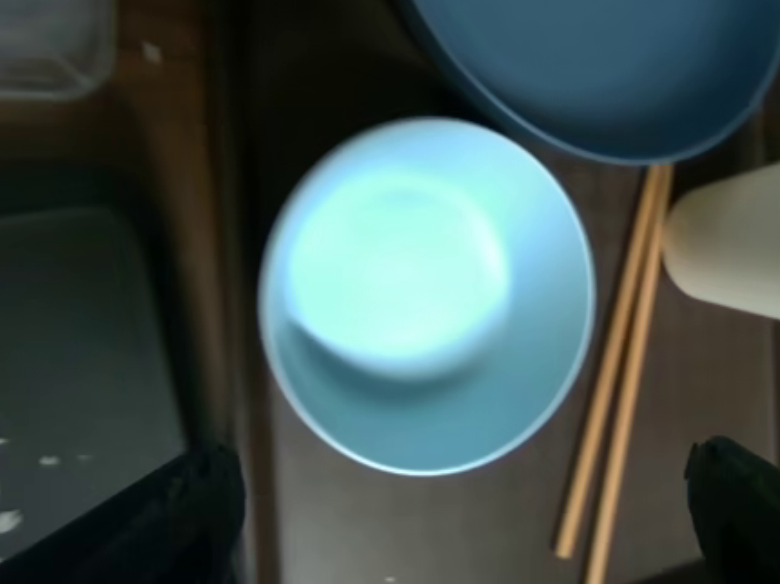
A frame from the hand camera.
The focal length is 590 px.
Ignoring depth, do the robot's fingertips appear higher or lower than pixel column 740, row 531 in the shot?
The robot's fingertips are higher in the shot.

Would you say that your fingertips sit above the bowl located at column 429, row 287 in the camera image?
No.

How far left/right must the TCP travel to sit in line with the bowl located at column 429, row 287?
The left/right gap between the gripper fingers and the bowl located at column 429, row 287 measures 1.4 centimeters left.

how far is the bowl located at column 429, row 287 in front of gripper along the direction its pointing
Looking down the gripper's axis, the fingertips are behind the bowl located at column 429, row 287 by 14.3 centimeters.

